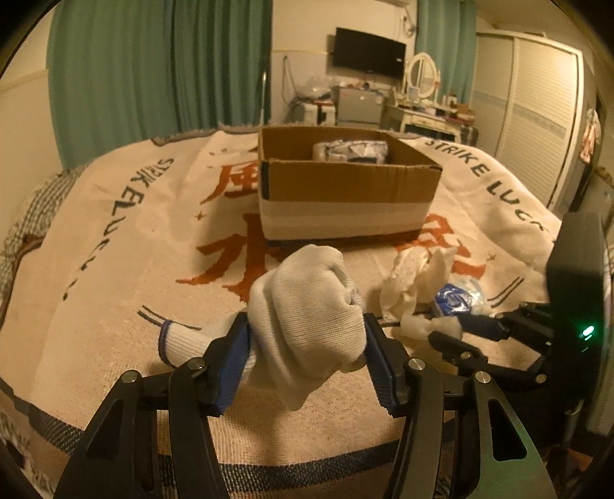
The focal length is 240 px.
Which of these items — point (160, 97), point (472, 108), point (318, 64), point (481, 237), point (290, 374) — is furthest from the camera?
point (472, 108)

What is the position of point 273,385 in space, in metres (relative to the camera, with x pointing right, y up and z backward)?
(-0.014, -0.058, -0.095)

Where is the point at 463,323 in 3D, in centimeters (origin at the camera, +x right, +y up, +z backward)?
(13.6, -5.6, -16.3)

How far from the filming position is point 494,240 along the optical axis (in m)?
0.293

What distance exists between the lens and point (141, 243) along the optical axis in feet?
0.799

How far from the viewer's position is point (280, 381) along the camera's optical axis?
0.091m

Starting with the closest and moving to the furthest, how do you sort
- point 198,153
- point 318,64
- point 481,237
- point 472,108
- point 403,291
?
point 403,291
point 481,237
point 198,153
point 318,64
point 472,108

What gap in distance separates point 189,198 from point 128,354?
30.0 centimetres

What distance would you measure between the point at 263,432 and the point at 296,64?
93.03 inches

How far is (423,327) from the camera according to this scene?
185 mm

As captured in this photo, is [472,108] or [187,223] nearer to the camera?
[187,223]

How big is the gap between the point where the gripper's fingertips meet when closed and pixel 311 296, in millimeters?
41

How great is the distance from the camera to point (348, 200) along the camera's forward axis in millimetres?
234

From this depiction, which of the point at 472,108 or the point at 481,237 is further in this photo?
the point at 472,108

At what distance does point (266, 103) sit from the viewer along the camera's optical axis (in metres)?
1.843

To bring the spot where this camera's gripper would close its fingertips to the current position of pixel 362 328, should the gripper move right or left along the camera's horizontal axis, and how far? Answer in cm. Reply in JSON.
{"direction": "right", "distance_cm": 2.4}

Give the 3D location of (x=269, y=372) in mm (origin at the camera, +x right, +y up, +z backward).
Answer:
(-15, -50, -95)

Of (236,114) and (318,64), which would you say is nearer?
(318,64)

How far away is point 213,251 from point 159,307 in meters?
0.116

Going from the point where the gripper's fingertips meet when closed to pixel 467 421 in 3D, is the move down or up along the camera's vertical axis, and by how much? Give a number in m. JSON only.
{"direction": "down", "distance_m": 0.017}

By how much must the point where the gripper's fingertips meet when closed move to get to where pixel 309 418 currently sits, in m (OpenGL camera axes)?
(0.005, -0.084, -0.015)

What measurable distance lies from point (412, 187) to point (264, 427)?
271 millimetres

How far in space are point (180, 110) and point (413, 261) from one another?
2.350 m

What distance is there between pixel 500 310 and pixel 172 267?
39.4cm

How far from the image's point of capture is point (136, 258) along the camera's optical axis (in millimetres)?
218

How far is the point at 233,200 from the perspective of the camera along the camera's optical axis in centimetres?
36.4

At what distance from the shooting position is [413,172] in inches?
8.93
